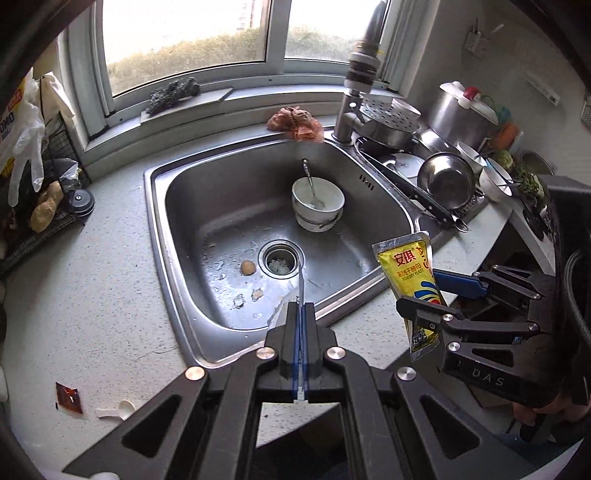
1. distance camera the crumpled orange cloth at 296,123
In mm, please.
About 462 millimetres
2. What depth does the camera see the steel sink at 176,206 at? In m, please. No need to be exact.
About 0.39 metres
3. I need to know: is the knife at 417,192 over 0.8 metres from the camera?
No
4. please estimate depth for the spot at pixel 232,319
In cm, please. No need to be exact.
About 43 centimetres
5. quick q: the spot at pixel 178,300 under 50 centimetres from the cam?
Yes
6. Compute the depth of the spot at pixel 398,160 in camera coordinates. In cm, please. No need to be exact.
About 51 centimetres
